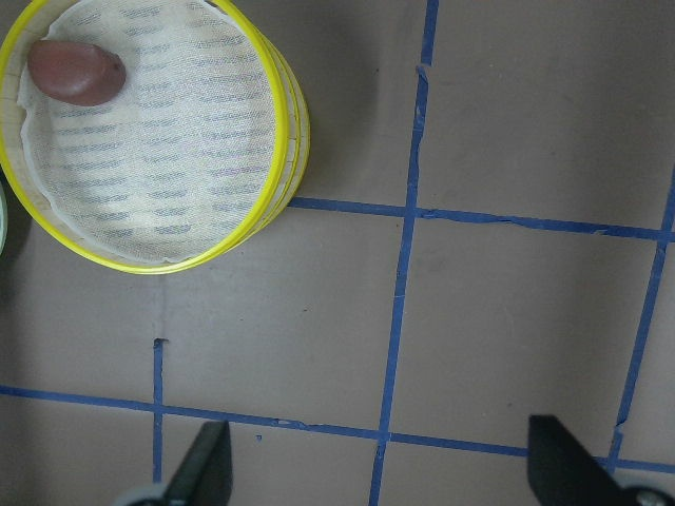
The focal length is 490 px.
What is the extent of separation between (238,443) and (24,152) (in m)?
0.352

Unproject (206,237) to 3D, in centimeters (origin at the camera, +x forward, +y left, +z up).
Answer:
(39.6, 10.8, 1.2)

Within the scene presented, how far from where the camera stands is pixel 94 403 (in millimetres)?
540

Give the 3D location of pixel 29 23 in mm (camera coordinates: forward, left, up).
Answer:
(349, 223, 165)

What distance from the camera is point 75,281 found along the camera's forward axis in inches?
20.20

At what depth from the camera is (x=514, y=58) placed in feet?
1.425

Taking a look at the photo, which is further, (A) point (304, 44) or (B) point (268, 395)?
(B) point (268, 395)

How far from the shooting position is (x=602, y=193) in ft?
1.479

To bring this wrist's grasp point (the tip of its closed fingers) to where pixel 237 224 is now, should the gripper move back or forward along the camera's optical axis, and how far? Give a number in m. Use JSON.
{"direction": "forward", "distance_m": 0.232}

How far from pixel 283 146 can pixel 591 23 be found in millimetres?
296

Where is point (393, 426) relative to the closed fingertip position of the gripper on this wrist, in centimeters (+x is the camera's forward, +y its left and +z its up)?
(35.5, -4.5, -12.5)

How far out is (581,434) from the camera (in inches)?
19.66

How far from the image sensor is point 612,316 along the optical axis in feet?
1.552

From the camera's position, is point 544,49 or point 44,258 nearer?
point 544,49

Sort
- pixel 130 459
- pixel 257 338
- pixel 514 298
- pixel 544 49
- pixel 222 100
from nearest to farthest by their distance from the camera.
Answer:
pixel 222 100
pixel 544 49
pixel 514 298
pixel 257 338
pixel 130 459

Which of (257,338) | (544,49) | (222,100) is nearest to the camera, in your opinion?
(222,100)

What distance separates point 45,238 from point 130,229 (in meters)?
0.169

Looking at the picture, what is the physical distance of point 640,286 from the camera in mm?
465

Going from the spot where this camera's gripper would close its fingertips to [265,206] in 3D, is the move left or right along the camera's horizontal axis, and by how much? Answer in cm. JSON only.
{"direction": "left", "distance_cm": 6.6}

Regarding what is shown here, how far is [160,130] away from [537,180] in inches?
13.06

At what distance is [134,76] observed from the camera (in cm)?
37.8

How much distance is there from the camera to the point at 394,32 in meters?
0.438

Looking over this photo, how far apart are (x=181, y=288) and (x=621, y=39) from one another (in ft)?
1.544

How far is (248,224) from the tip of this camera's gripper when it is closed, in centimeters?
22.6

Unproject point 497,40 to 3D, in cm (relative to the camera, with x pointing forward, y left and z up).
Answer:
(43.3, -13.9, 18.8)

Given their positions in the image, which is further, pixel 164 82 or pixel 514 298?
pixel 514 298

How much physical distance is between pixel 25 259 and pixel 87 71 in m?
0.258
